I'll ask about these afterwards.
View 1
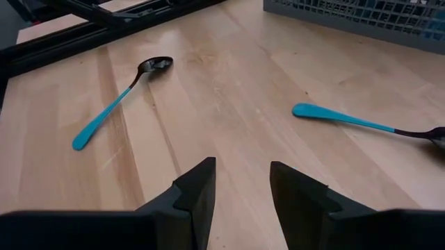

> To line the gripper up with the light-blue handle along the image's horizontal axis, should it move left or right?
left
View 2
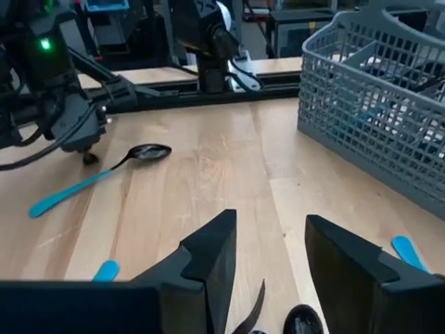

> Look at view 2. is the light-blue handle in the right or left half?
left
